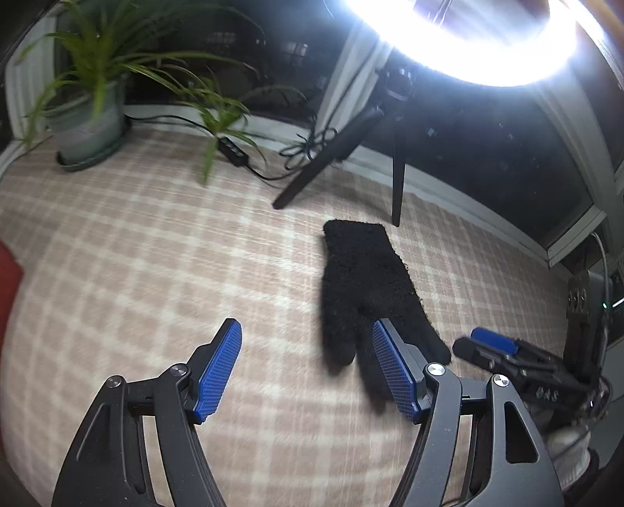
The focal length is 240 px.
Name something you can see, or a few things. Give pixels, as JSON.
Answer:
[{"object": "black cable", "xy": [249, 164]}]

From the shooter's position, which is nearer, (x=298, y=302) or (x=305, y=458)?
(x=305, y=458)

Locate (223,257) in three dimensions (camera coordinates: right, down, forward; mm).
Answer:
(-79, -2, 220)

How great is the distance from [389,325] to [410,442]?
0.169 meters

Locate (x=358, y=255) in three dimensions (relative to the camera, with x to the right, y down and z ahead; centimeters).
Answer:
(5.2, -0.4, 23.9)

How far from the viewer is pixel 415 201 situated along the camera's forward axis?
0.379 m

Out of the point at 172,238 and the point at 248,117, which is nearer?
the point at 172,238

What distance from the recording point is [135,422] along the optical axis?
5.0cm

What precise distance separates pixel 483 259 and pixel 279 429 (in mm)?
434

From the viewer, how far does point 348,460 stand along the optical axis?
146 millimetres

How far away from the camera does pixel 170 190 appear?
24.4 centimetres

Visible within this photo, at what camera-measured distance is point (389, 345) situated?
8.9cm

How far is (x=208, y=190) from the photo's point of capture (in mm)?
260

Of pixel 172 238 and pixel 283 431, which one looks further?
pixel 172 238

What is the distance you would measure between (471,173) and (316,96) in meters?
0.344

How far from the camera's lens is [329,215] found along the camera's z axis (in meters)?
0.292

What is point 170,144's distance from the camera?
0.288 meters

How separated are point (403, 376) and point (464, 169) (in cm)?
47.8
